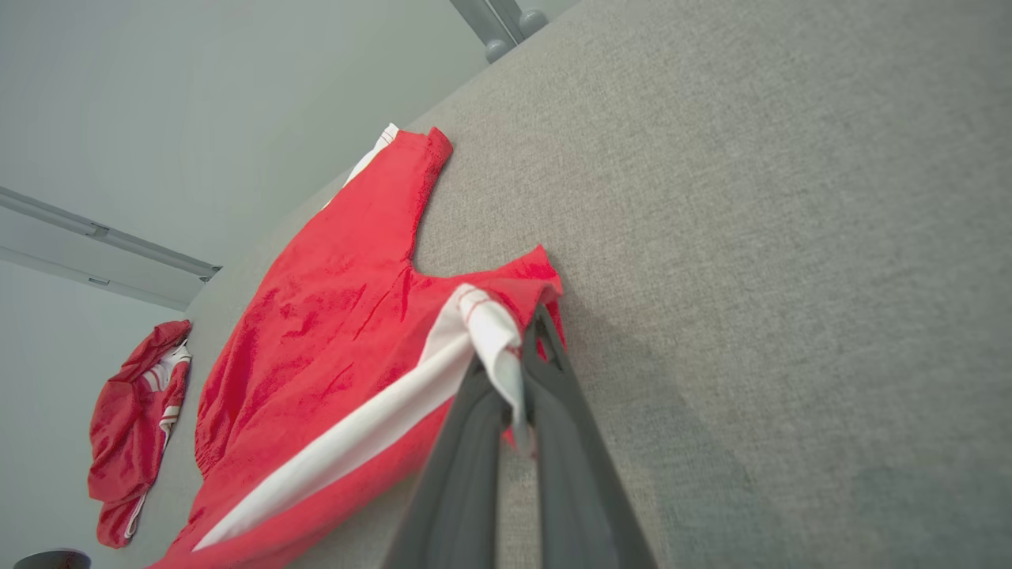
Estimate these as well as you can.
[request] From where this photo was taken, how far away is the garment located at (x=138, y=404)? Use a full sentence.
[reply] The garment located at (x=138, y=404) has a depth from the camera of 44.0 centimetres.
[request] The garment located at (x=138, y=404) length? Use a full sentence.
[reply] The physical length of the garment located at (x=138, y=404) comes to roughly 23.2 centimetres.
